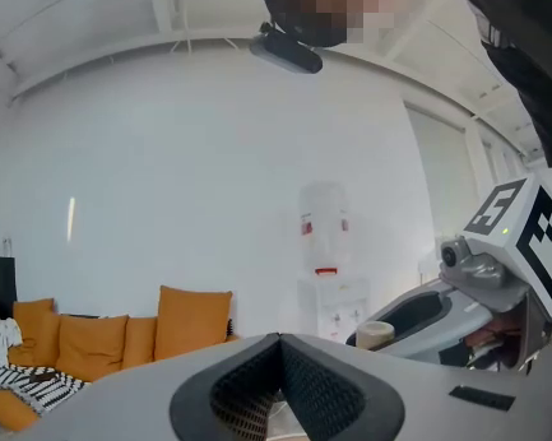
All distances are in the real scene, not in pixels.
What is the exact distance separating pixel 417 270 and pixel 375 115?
1.417m

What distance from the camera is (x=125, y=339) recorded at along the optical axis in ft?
2.469

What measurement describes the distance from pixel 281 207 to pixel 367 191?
2.260 feet

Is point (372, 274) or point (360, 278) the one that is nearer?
point (360, 278)

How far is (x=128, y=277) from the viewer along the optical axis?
0.981 m

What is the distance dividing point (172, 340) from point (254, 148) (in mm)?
1255

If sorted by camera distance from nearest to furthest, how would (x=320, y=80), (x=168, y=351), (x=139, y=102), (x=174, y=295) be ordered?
(x=168, y=351) < (x=174, y=295) < (x=139, y=102) < (x=320, y=80)

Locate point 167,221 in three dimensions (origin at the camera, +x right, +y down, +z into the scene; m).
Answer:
(-0.663, -0.007, 1.093)

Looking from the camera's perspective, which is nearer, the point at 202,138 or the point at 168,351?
the point at 168,351

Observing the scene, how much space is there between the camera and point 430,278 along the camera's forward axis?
126.3 cm

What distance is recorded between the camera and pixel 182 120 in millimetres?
1228

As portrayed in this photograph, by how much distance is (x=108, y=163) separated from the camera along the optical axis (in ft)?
3.556

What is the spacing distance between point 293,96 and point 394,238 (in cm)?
137.5

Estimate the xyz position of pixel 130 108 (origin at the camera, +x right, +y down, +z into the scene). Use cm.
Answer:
(-109.5, -88.1, 117.9)

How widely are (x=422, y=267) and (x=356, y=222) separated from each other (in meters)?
0.754

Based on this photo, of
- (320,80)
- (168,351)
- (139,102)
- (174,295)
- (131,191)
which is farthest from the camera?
(320,80)

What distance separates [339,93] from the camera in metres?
1.524

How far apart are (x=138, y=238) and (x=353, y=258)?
4.653 ft

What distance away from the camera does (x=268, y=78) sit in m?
1.420

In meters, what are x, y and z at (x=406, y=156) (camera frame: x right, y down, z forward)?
(1.174, -0.611, 1.539)

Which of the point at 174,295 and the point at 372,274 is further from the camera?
the point at 372,274

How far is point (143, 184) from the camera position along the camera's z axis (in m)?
1.106

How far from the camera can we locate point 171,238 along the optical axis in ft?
3.535
